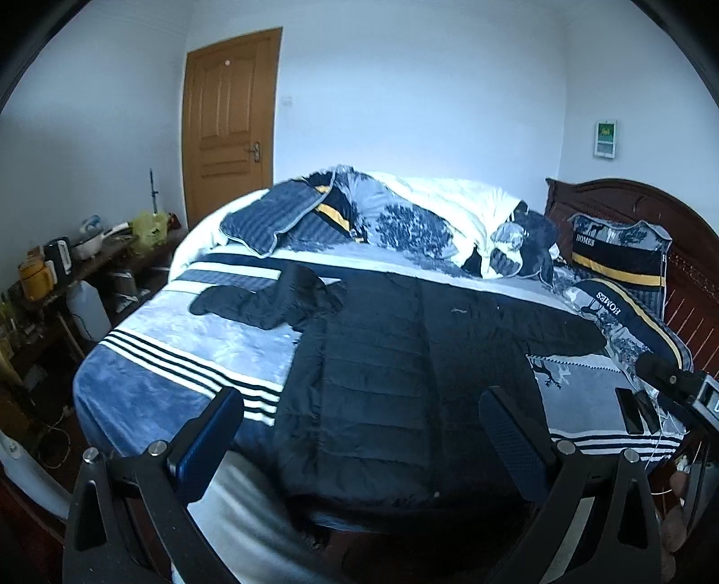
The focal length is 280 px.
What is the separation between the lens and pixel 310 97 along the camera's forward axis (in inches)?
65.44

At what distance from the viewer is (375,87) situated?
5.223 ft

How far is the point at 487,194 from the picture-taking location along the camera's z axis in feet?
3.778

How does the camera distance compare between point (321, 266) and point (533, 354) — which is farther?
point (321, 266)

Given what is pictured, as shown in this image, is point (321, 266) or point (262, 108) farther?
point (262, 108)

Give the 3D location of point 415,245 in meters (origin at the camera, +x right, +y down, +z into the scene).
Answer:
(0.233, -0.268, 1.114)

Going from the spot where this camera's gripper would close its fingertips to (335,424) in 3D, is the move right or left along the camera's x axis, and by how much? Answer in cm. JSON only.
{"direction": "left", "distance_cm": 4.1}

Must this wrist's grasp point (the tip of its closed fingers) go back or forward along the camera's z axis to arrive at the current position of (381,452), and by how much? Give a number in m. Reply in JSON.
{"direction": "forward", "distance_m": 0.248}

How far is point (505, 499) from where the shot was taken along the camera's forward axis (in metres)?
0.316

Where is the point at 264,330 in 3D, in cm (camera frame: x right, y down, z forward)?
(-23.1, 5.2, 64.3)

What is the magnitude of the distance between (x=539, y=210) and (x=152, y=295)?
3044 millimetres

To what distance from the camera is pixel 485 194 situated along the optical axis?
1.151 m

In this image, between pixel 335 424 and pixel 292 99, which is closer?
pixel 335 424

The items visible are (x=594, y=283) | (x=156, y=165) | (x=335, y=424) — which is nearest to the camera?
(x=335, y=424)

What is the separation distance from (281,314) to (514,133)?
225.0 cm

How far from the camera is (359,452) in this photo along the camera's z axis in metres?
0.382

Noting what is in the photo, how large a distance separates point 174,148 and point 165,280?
4.551 feet

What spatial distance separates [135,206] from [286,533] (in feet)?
7.988

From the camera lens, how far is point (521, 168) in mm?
1770

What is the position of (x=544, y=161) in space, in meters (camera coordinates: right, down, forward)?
(1.558, -1.244, 1.690)

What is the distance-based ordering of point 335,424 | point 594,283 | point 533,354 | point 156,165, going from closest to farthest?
point 335,424, point 533,354, point 594,283, point 156,165

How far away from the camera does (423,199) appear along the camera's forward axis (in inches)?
43.64

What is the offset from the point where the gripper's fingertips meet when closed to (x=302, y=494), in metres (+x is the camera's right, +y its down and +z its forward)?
(-0.083, 0.234, 0.199)

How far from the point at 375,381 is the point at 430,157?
195.6 centimetres

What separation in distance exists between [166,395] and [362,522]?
0.437 m

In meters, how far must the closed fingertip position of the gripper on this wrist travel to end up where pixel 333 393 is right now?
0.362

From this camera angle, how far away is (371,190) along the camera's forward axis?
1159 millimetres
